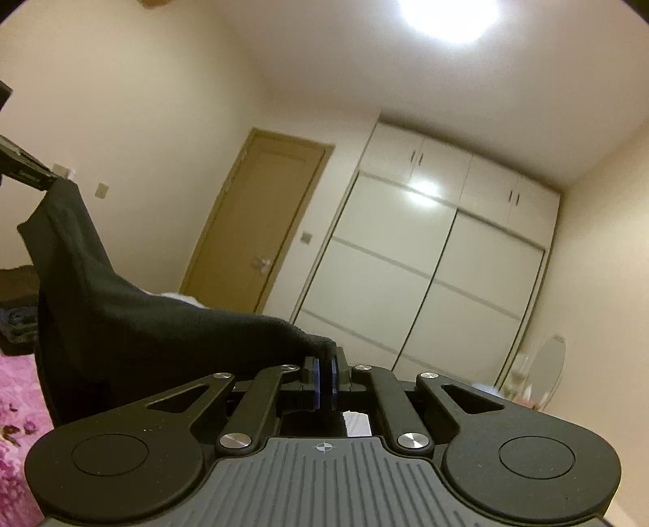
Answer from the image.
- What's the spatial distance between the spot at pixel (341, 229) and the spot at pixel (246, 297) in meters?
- The real-world distance between the spot at pixel (341, 229) and the spot at pixel (246, 297) is approximately 0.95 m.
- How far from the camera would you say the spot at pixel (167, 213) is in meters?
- The range from the camera to the spot at pixel (167, 213) is 2.15 m.
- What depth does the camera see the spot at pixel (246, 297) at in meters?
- The range from the camera to the spot at pixel (246, 297) is 2.44 m.
